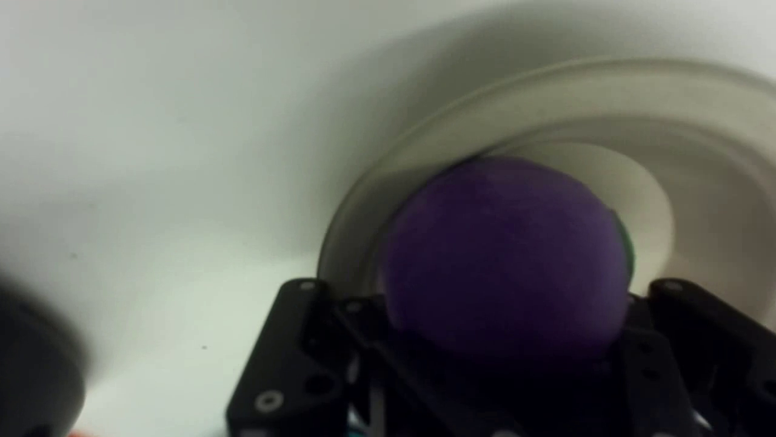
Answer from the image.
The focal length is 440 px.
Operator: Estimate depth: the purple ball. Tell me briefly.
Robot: Approximately 3.7in.
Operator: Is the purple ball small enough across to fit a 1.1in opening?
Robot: no
